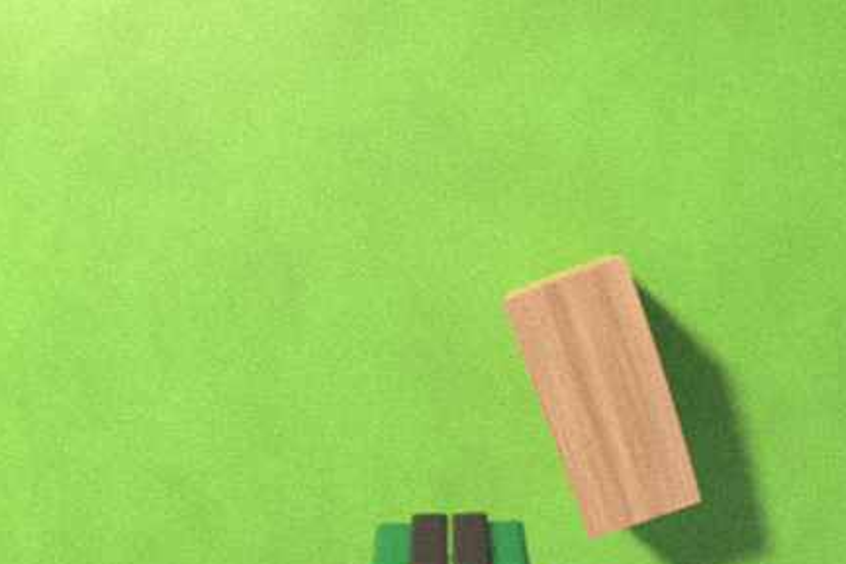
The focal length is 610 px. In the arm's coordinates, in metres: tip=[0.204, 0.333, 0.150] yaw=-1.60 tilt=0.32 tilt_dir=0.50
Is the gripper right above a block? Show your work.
Block: pixel (604, 394)
Spot straight below the gripper: (501, 395)
Error right in the picture ≈ 0.042 m
Error up in the picture ≈ 0.014 m
Picture right, in the arm's axes = (cos(yaw), sin(yaw)) = (cos(-1.60), sin(-1.60)) = (-0.029, -1.000)
Picture up, in the arm's axes = (-sin(yaw), cos(yaw)) = (1.000, -0.029)
Move = error right × picture right + error up × picture up = 0.042 × (-0.029, -1.000) + 0.014 × (1.000, -0.029) = (0.013, -0.042) m
Target = tip + move = (0.204, 0.333) + (0.013, -0.042) = (0.217, 0.291) m
Length of the move = √(0.013² + (-0.042)²) = 0.044 m
Lined up (within 0.02 m)? 0.044 ≥ 0.02, so no
